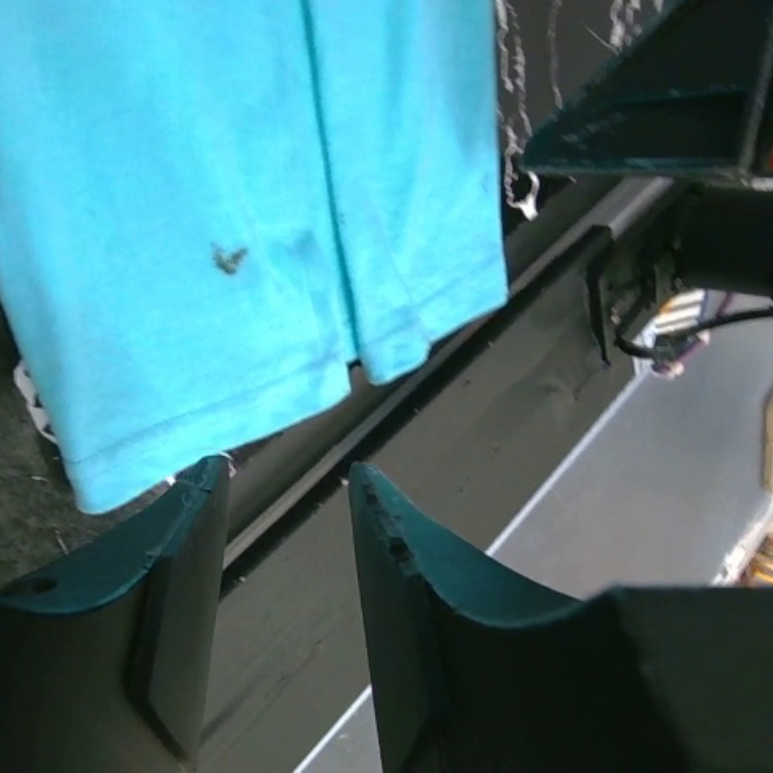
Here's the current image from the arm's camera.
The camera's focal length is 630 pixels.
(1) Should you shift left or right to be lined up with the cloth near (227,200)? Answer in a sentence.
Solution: In the photo, the cloth near (227,200) is found to the left of the gripper.
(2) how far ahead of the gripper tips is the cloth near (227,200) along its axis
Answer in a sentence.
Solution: In the pointing direction, the distance still to close between the jaws and the cloth near (227,200) is 3.9 in.
